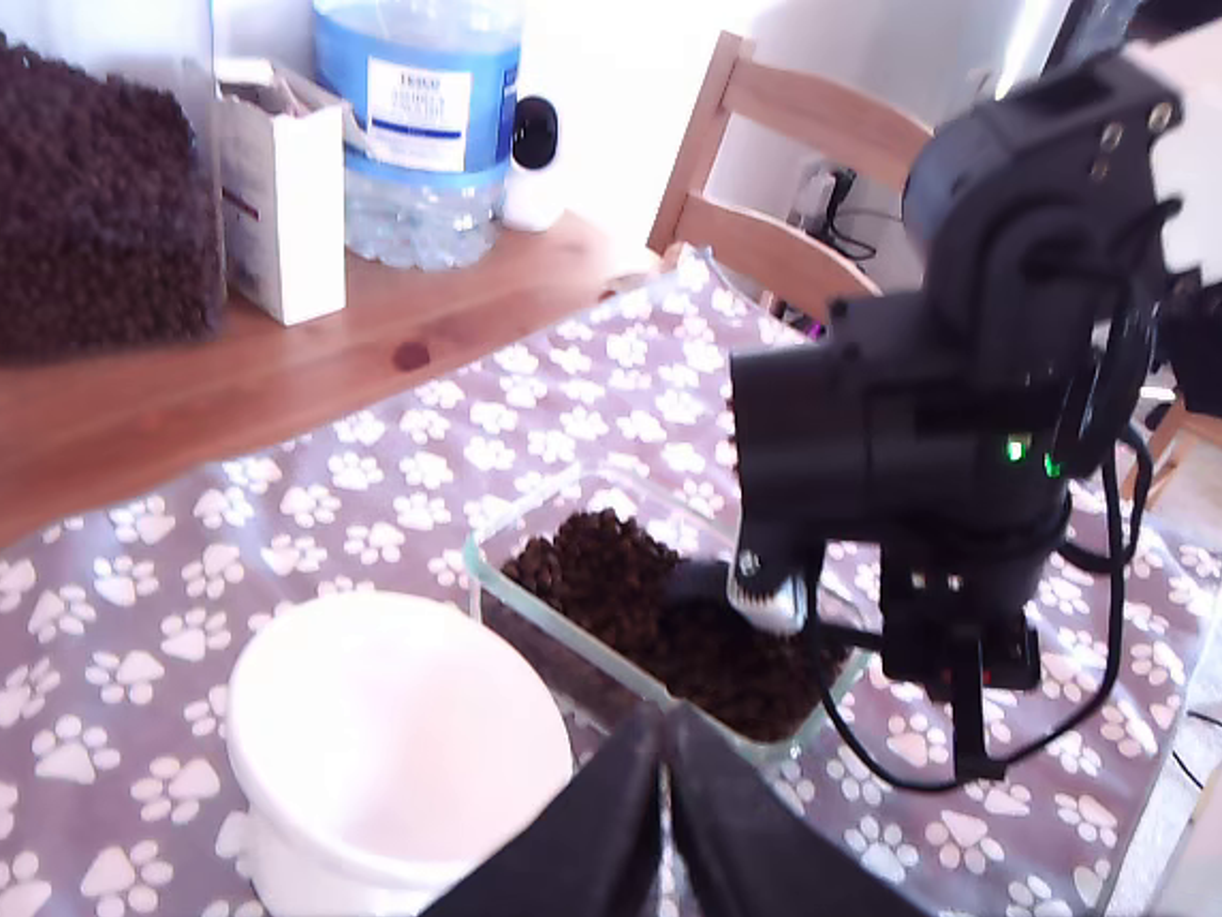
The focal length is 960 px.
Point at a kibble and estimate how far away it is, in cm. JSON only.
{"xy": [82, 197], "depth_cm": 55.6}
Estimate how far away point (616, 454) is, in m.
0.640
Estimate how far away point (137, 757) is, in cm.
40.8
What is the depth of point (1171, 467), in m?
1.837
